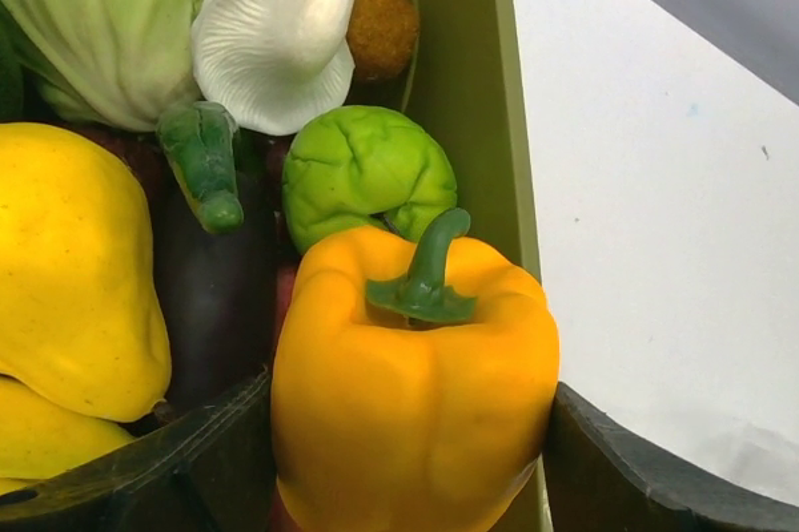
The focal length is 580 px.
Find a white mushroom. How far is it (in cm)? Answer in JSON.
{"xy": [273, 63], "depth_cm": 20.2}
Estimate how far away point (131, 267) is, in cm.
16.6
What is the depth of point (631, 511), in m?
0.078
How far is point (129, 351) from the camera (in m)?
0.164
